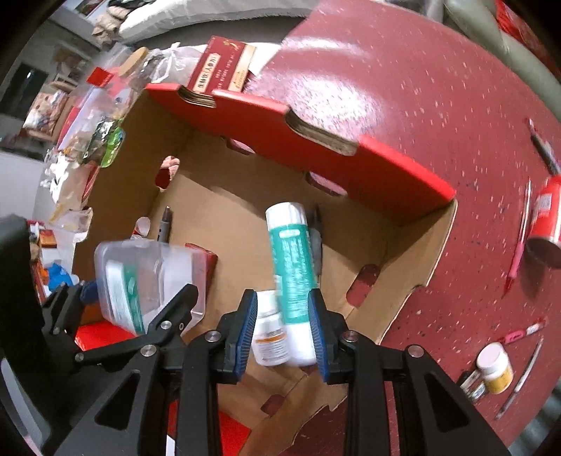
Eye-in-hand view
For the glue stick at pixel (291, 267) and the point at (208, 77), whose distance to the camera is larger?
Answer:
point at (208, 77)
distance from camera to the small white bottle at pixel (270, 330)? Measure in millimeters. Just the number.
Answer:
152
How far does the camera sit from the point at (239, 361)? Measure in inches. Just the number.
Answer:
2.7
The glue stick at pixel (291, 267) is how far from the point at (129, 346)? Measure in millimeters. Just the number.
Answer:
113
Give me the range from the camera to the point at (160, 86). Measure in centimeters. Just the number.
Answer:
12.2
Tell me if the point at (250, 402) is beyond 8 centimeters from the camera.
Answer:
yes
